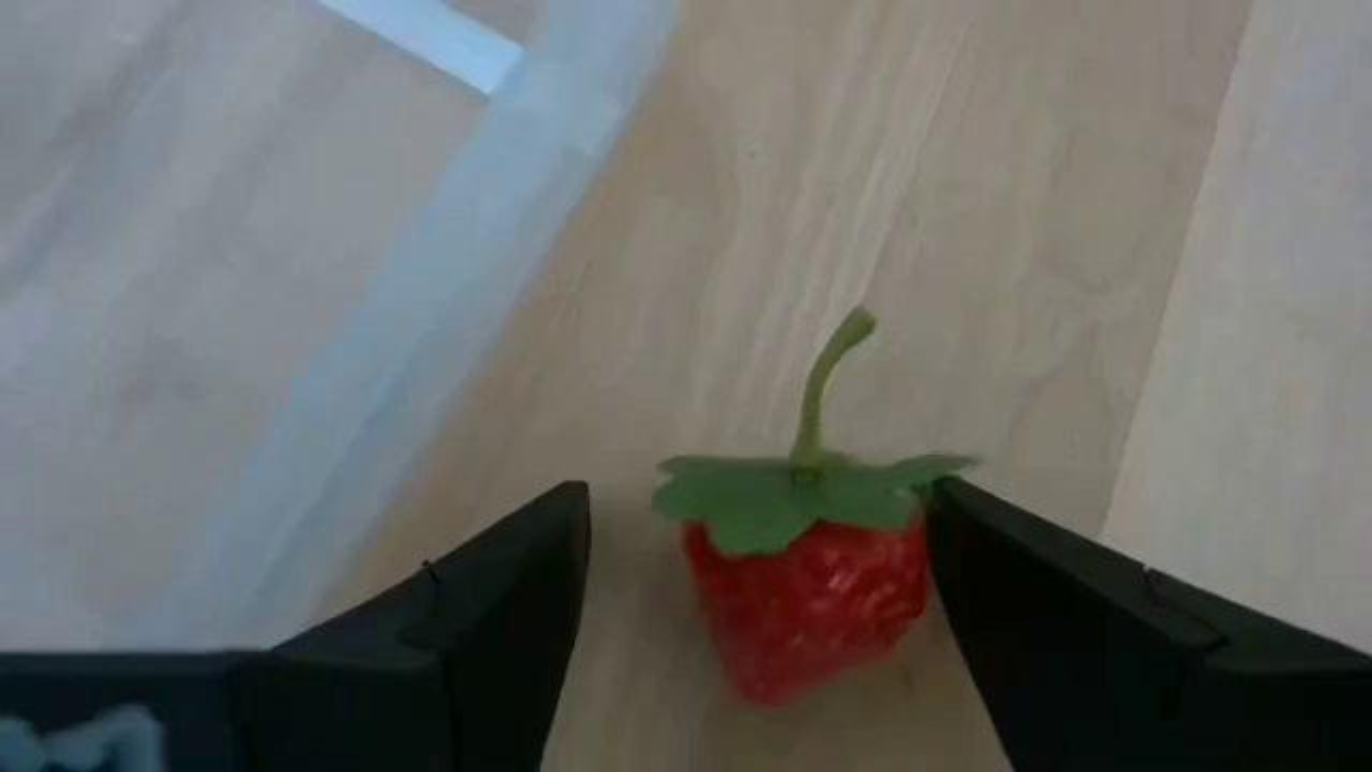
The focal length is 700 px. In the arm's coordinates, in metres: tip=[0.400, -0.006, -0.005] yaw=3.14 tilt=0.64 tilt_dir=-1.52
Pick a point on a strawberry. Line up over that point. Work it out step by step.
Strawberry: pixel (811, 580)
Spot straight below the gripper: (758, 506)
Error right in the picture ≈ 0.005 m
Error up in the picture ≈ -0.012 m
Picture right, in the arm's axes = (cos(yaw), sin(yaw)) = (cos(3.14), sin(3.14)) = (-1.000, 0.002)
Picture up, in the arm's axes = (-sin(yaw), cos(yaw)) = (-0.002, -1.000)
Move = error right × picture right + error up × picture up = 0.005 × (-1.000, 0.002) + (-0.012) × (-0.002, -1.000) = (-0.005, 0.012) m
New position = tip + move = (0.400, -0.006) + (-0.005, 0.012) = (0.395, 0.006) m
Length of the move = √((-0.005)² + 0.012²) = 0.013 m
Lined up already (within 0.02 m)? 0.013 < 0.02, so yes
